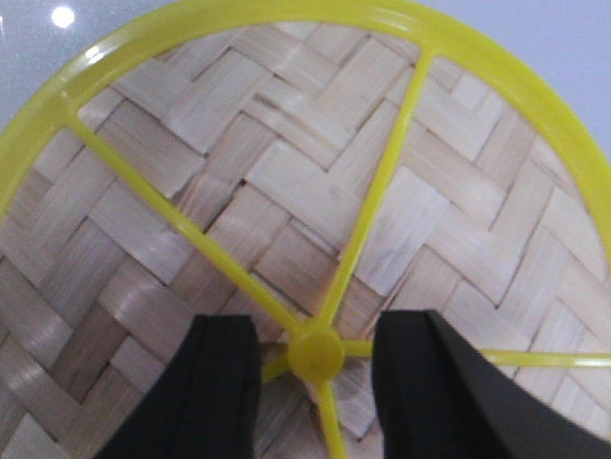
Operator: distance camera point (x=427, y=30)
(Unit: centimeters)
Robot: 17 cm
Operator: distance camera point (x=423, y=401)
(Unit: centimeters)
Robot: 9 cm
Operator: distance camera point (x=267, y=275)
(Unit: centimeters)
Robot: 14 cm
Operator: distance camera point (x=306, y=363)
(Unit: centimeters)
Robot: 13 cm
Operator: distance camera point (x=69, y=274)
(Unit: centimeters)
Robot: 15 cm
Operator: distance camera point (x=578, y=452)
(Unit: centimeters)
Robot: 7 cm
